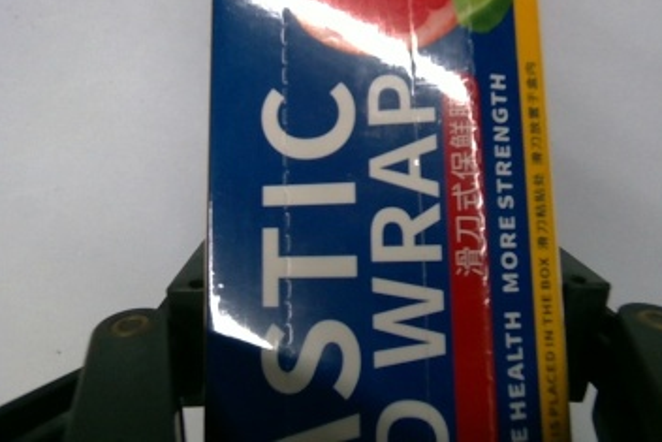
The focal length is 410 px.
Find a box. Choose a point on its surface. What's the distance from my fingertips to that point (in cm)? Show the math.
Where the fingertips would meet: at (366, 239), depth ≈ 11.2 cm
Box: at (386, 337), depth ≈ 5.3 cm
Forward = object depth - fingertip depth = 5.3 - 11.2 = -5.9 cm
Right of the fingertips ≈ -0.2 cm
Down from the fingertips ≈ 0.9 cm
Total distance = sqrt(forward^2 + right^2 + down^2) = sqrt((-5.9)^2 + (-0.2)^2 + 0.9^2) = 6.0 cm
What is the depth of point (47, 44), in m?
0.126
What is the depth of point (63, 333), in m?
0.118
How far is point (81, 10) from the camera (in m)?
0.126
